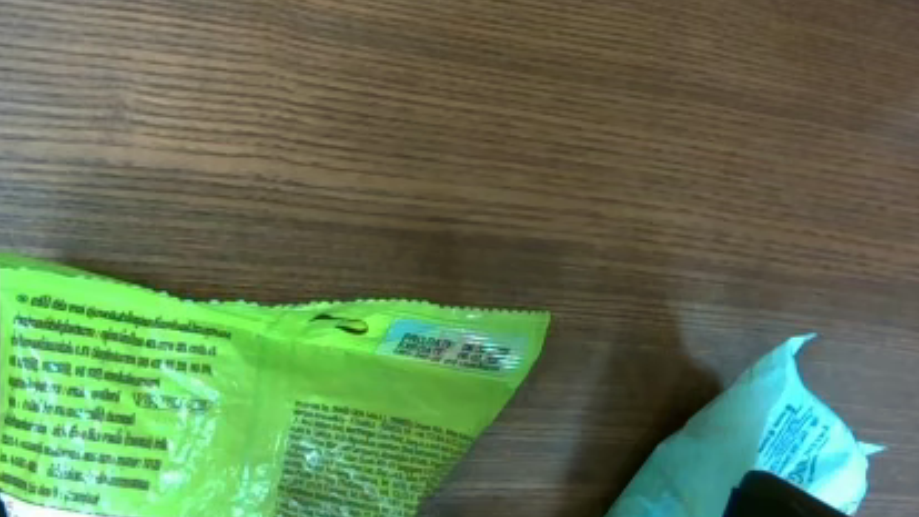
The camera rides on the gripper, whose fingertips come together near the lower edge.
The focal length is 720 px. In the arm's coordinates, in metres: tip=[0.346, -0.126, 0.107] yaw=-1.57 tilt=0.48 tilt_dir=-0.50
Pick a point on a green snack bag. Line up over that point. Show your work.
Green snack bag: at (231, 436)
Going straight down, the gripper lands at: (278, 377)
Error right in the image ≈ -0.012 m
Error up in the image ≈ -0.015 m
Image right, in the arm's axes = (cos(yaw), sin(yaw)) = (cos(-1.57), sin(-1.57)) = (0.001, -1.000)
Image up, in the arm's axes = (-sin(yaw), cos(yaw)) = (1.000, 0.001)
Move = error right × image right + error up × image up = -0.012 × (0.001, -1.000) + (-0.015) × (1.000, 0.001) = (-0.015, 0.012) m
New position = tip + move = (0.346, -0.126) + (-0.015, 0.012) = (0.331, -0.114) m
Distance to move = √((-0.015)² + 0.012²) = 0.019 m
Lined up before the move (within 0.02 m)? 0.019 < 0.02, so yes
